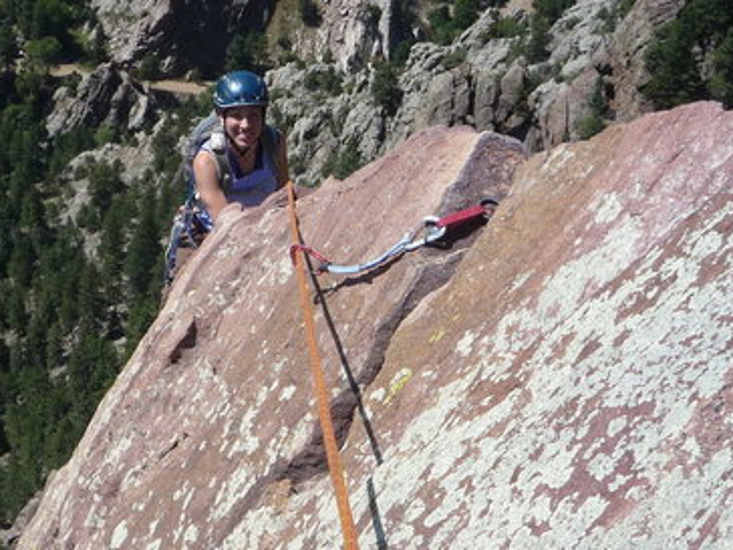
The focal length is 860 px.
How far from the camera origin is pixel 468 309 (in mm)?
6692

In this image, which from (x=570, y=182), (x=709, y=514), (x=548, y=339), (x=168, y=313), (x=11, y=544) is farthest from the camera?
(x=11, y=544)

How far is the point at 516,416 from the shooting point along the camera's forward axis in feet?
17.8

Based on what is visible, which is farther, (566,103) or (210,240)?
(566,103)

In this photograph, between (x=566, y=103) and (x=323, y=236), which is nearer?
(x=323, y=236)

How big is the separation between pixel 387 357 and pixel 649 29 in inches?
2073

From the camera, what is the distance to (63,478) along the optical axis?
35.5ft

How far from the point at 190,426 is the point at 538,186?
12.8ft

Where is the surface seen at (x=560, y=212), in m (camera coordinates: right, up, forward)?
(1.40, 0.45, 6.78)

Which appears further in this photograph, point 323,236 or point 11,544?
point 11,544

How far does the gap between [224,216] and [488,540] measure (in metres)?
6.95

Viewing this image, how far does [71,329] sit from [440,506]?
72036 mm

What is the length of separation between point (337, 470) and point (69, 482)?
6217mm

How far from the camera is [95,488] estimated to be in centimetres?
910

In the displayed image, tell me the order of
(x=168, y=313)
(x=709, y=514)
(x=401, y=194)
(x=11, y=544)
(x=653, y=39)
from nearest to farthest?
(x=709, y=514) < (x=401, y=194) < (x=168, y=313) < (x=11, y=544) < (x=653, y=39)

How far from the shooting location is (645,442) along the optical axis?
462cm

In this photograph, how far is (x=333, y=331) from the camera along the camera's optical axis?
7.60 meters

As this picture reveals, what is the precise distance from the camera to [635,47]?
55279 mm

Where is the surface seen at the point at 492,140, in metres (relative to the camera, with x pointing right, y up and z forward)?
(1.12, 1.24, 8.44)

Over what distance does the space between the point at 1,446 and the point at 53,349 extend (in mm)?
10732

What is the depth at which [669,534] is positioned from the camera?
4164mm

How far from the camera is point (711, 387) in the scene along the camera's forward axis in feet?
15.1

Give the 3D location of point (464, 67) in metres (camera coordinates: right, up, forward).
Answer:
(6.81, 15.22, 67.03)
